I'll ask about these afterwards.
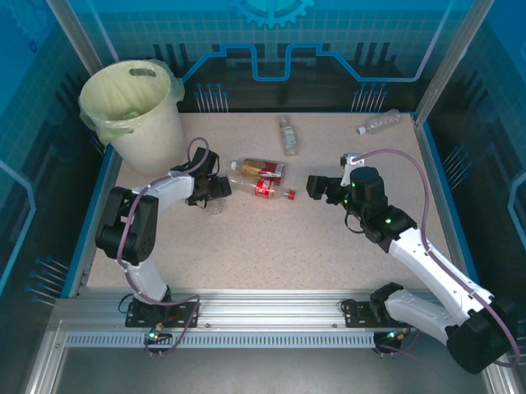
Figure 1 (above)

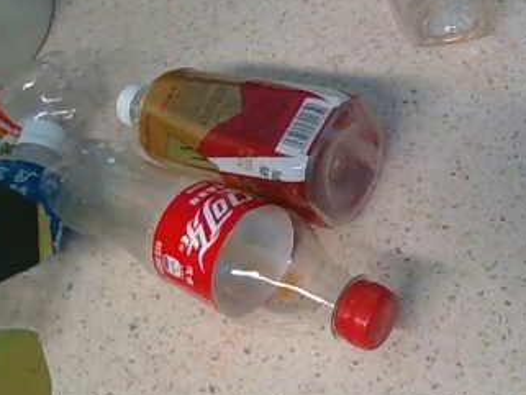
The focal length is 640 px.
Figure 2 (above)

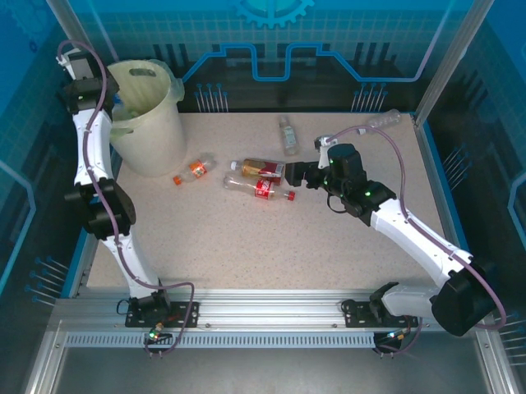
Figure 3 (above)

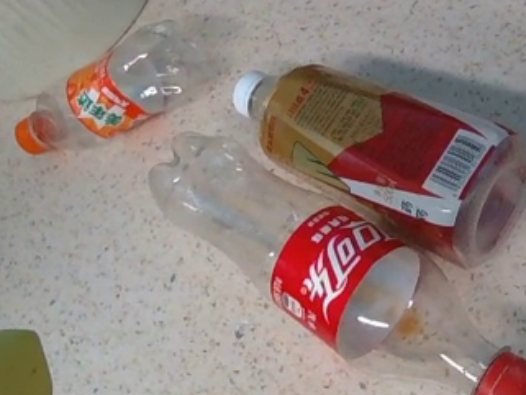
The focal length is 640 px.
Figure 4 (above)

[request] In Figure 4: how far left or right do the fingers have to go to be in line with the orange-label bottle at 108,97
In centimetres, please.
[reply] left by 17.1cm
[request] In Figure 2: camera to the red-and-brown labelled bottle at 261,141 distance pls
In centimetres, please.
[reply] 33.6cm
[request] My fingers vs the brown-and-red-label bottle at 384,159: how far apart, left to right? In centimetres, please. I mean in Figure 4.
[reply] right by 1.3cm
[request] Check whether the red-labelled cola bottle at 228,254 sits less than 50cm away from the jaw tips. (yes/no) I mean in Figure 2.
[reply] yes
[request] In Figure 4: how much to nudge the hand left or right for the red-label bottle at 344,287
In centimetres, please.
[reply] left by 0.6cm
